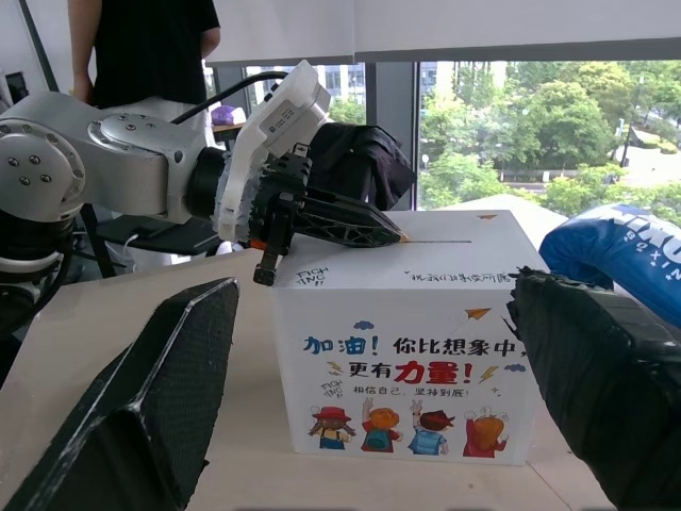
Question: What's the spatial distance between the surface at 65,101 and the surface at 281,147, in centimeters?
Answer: Roughly 13.3 cm

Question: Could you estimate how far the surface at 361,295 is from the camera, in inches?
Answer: Roughly 9.4 in

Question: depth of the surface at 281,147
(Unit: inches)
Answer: Roughly 9.6 in

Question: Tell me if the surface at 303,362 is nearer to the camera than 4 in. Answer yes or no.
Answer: No

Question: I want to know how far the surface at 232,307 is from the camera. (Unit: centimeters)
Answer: Roughly 9.8 cm

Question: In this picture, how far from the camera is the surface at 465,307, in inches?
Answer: Roughly 9.3 in

